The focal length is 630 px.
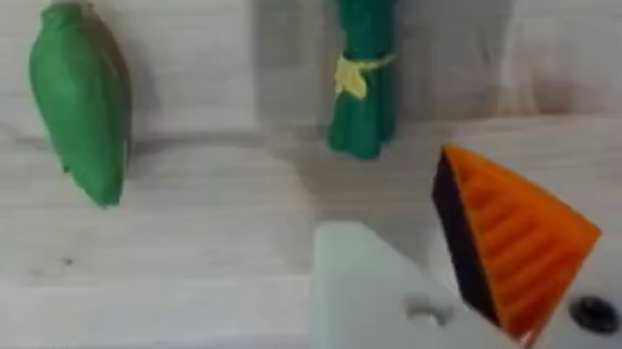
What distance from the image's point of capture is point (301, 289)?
0.34 metres

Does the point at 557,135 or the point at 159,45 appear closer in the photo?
the point at 159,45

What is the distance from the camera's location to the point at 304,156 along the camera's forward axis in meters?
0.30

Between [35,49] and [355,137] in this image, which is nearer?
[35,49]

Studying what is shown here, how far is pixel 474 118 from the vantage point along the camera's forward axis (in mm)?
300

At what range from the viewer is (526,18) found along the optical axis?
0.919ft

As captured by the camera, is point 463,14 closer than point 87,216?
Yes

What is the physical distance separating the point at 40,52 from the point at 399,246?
0.636 ft

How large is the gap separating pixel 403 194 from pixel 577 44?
10.4cm

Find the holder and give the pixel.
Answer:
[370,322]

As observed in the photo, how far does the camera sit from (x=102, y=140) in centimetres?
25.6

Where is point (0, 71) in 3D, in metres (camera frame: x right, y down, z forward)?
(-0.137, -0.045, 0.272)

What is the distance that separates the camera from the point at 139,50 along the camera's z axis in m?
0.27

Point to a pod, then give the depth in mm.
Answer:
[78, 97], 245 mm

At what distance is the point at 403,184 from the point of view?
31.2 cm

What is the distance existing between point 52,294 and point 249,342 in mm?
108

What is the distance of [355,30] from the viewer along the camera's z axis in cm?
24.8

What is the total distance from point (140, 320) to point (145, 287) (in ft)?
0.07

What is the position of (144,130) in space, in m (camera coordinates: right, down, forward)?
(-0.077, -0.020, 0.288)
